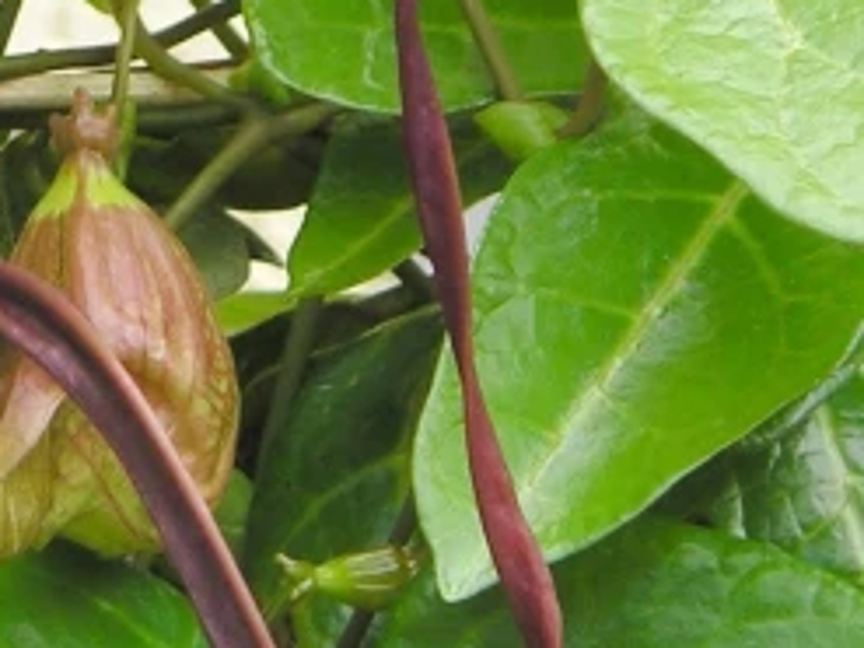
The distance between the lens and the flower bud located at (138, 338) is 35.6 centimeters.
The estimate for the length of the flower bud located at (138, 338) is 3.5 centimeters.
